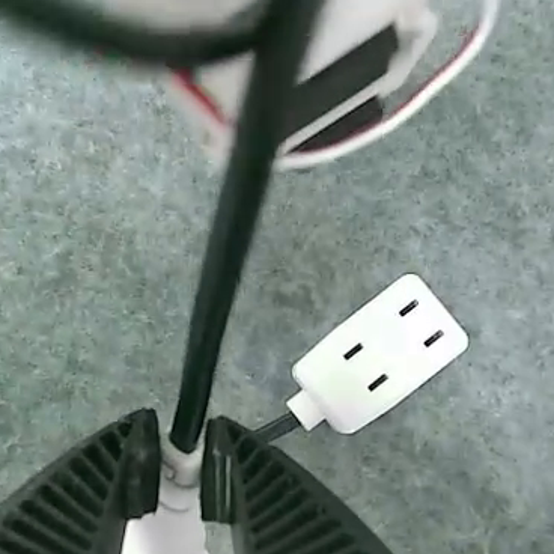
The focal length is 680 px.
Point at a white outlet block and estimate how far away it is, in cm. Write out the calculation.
Location: (380, 356)
Edge pixels: (299, 419), (443, 305)
Size in pixels = √((443 - 299)² + (419 - 305)²) = 184 px
Real size ≈ 5.7 cm
Depth = focal length · real size / size in pixels = 680 · 5.7 / 184 = 21.1 cm
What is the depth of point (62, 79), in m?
0.237
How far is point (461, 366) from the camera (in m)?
0.228
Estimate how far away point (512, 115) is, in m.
0.245
